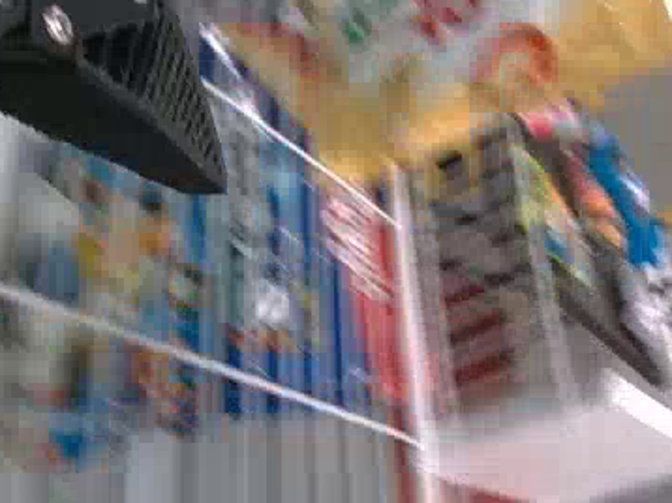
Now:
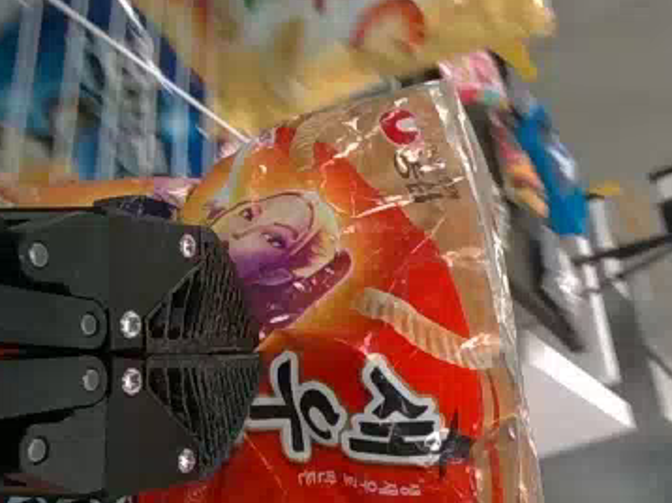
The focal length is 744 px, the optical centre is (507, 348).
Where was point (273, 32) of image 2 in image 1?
[381, 69]
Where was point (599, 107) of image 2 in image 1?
[665, 133]
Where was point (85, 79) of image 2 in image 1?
hidden
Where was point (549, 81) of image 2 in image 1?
[613, 109]
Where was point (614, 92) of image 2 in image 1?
out of view
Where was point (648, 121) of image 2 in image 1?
out of view
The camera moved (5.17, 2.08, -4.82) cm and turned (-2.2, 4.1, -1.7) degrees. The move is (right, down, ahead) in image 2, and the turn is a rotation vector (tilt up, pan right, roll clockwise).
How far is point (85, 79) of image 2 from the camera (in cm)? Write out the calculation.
Same point in image 1: hidden, so can't triangulate
Depth by eye ≈ 48.8 cm
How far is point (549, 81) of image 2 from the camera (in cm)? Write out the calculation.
Same point in image 1: (613, 109)
Lens distortion: small
With the camera's turn undone = (613, 109) rotated by (2.2, -4.1, 1.7) degrees = (568, 82)
Shift in x = 568 − 549 = 19 px
Pixels from centre = 568 − 507 = 61 px
Depth = (focal length × move right − pixels from centre × move ahead) ÷ shift = (744 × 5.17 − 61 × (-4.82)) ÷ 19 = (3846.48 − (-294.02)) ÷ 19 = 4140.5 ÷ 19 = 217.9 cm
